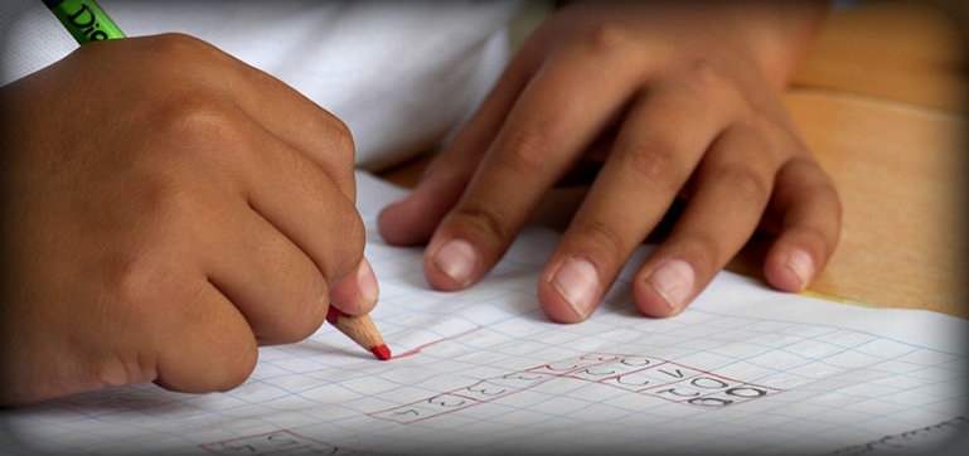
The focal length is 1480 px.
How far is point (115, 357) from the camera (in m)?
0.258
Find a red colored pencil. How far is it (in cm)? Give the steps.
Pixel: (359, 331)
Edges: (329, 310), (389, 354)
Apparent size = √((389 - 329)² + (354 - 310)²) = 74 px
Physical size ≈ 1.5 cm
Distance from the camera = focal length × physical size / apparent size = 1480 × 1.5 / 74 = 30.0 cm
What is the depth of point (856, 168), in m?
0.409
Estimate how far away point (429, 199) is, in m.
0.371
